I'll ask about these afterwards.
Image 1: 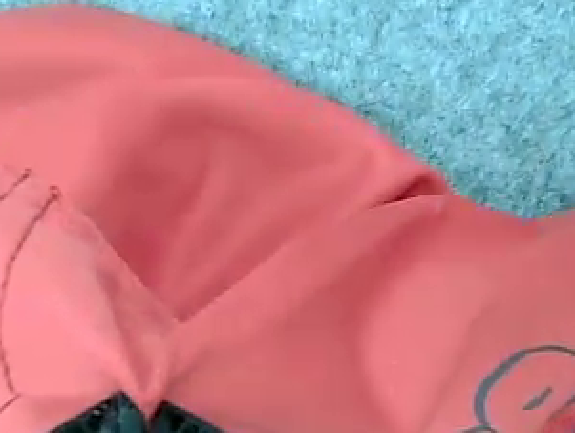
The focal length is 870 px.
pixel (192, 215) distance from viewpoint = 21.8 centimeters
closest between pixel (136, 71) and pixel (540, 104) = pixel (136, 71)
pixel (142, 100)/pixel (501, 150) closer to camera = pixel (142, 100)
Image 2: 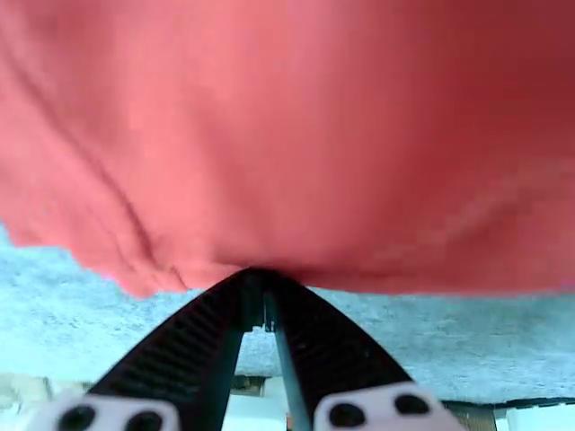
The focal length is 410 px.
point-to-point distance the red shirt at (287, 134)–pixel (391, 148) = 2.4 centimeters
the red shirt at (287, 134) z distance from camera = 9.2 centimeters
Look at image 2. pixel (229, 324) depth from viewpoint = 10.3 centimeters
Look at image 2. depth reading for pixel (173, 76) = 8.2 centimeters
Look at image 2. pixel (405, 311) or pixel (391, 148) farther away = pixel (405, 311)
